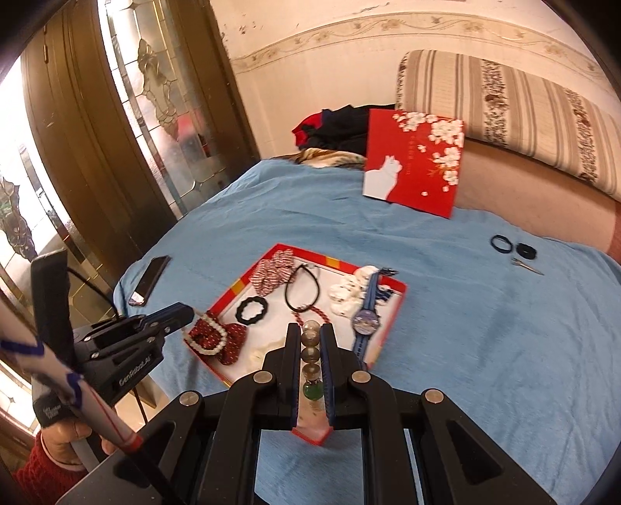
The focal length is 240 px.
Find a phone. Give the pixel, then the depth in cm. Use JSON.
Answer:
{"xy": [150, 280], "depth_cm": 51.4}

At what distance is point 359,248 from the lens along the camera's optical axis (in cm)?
45.4

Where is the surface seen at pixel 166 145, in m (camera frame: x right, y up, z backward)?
(-0.626, 0.549, -0.825)

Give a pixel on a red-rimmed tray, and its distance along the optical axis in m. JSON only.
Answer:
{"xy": [396, 307], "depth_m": 0.340}

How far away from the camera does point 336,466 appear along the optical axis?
0.670ft

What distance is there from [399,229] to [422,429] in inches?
18.20

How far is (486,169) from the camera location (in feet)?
1.394

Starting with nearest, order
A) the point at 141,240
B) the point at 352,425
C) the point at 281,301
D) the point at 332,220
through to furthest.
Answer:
the point at 352,425
the point at 281,301
the point at 332,220
the point at 141,240

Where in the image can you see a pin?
[521, 263]

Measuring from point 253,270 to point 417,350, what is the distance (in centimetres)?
31.0

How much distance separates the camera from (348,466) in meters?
0.201

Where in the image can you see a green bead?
[313, 390]

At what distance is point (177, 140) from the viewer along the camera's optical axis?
33.84 inches

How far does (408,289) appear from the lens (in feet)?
1.196

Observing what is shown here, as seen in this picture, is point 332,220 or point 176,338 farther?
point 332,220

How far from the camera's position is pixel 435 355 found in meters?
0.279

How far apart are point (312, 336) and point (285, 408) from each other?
0.157 feet

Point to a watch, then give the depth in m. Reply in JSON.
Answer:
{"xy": [366, 323], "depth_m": 0.320}

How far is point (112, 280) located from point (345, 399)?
3.797ft

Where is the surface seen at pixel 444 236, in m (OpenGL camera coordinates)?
(0.284, 0.065, -0.431)

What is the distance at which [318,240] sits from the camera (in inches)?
19.33

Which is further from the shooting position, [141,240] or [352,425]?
[141,240]
